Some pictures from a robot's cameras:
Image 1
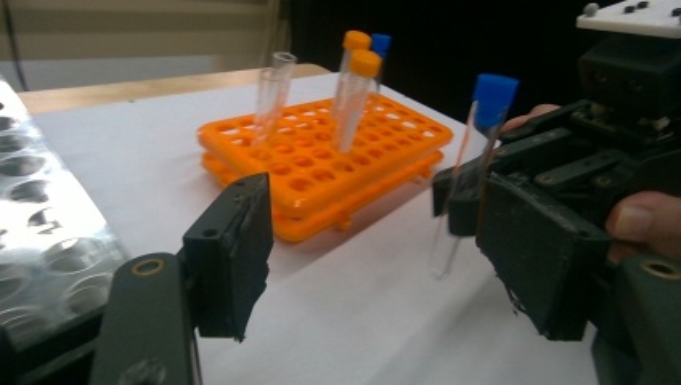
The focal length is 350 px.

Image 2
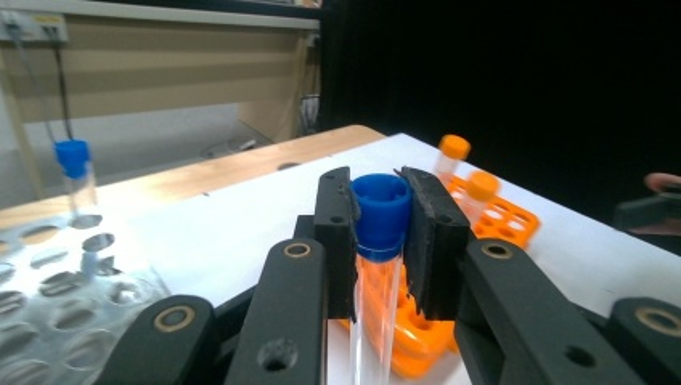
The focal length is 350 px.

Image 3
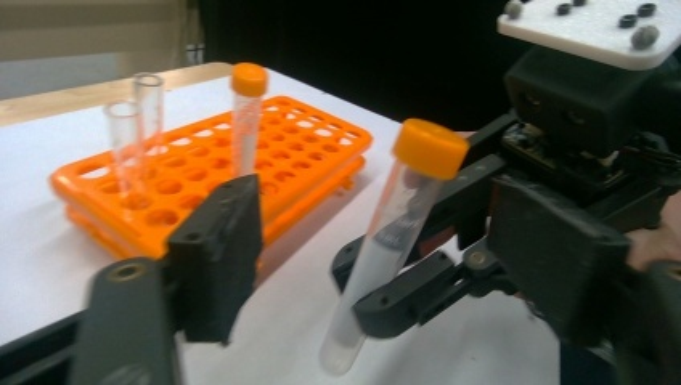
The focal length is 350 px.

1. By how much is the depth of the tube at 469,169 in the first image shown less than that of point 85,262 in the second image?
2.8 cm
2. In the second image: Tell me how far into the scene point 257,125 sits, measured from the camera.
214.4 cm
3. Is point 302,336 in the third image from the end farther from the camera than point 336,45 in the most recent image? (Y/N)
N
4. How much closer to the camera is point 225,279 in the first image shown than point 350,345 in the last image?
5.9 cm
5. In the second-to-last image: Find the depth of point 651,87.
83.7 cm
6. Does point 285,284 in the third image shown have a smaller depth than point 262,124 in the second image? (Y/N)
Y
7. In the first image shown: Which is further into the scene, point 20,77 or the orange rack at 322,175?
point 20,77
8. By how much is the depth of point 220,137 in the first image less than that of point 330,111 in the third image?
22.9 cm
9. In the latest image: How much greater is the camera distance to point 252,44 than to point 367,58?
23.1 cm
